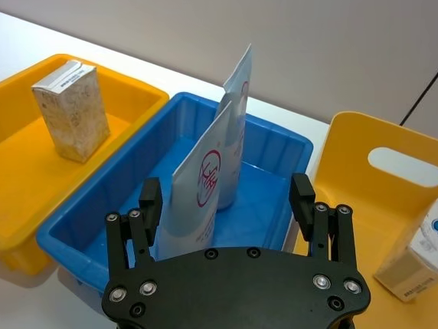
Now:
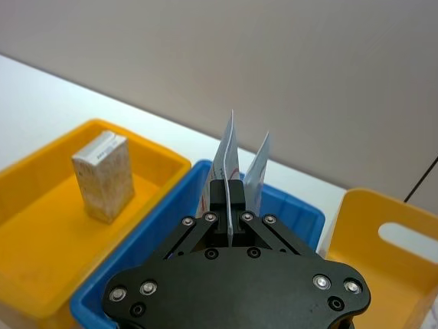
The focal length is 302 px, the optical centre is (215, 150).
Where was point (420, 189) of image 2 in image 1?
[409, 121]
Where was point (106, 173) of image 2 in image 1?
[74, 105]
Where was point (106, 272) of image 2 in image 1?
[76, 203]
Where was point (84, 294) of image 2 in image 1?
[52, 225]
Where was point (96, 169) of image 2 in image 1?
[60, 98]
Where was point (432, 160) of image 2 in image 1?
[423, 88]
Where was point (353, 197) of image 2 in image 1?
[342, 120]
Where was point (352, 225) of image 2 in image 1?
[341, 153]
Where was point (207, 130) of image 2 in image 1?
[187, 70]
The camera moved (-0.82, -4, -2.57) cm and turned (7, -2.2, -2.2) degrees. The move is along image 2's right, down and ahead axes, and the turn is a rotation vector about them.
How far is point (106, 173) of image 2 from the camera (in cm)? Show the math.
Same point in image 1: (74, 105)
Lens distortion: small
Corrected for the turn = (74, 105) rotated by (-7, 2.2, 2.2) degrees = (90, 138)
Shift in y = 138 - 173 = -35 px
Pixels from centre = 138 - 150 = -12 px
Depth = (focal length × move down - pixels from centre × move ahead) / shift = (302 × (-4) - (-12) × (-2.57)) / (-35) = (-1208 - 30.84) / (-35) = -1238.84 / (-35) = 35.4 cm
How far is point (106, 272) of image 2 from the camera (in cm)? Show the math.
Same point in image 1: (76, 203)
Lens distortion: small
Corrected for the turn = (76, 203) rotated by (-7, 2.2, 2.2) degrees = (83, 235)
Shift in y = 235 - 272 = -37 px
Pixels from centre = 235 - 150 = 85 px
Depth = (focal length × move down - pixels from centre × move ahead) / shift = (302 × (-4) - 85 × (-2.57)) / (-37) = (-1208 - (-218.45)) / (-37) = -989.55 / (-37) = 26.7 cm
